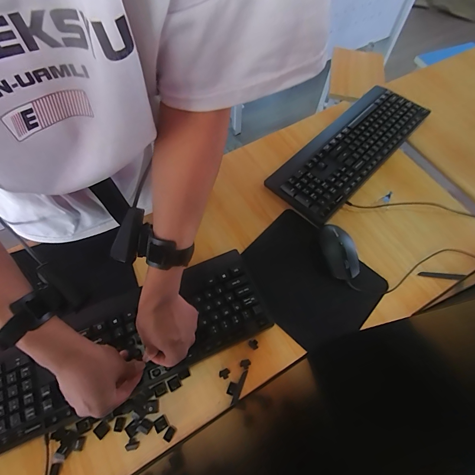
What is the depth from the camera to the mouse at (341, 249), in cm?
54.9
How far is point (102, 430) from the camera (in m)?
0.42
